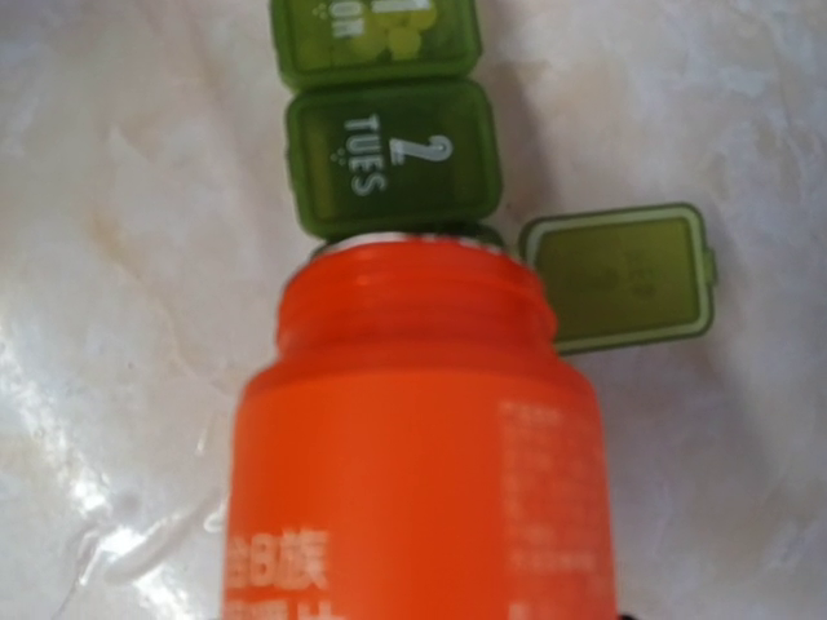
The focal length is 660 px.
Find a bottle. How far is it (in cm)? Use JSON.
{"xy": [420, 468], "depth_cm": 6.6}
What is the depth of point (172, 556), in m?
0.150
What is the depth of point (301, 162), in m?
0.123
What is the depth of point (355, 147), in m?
0.124
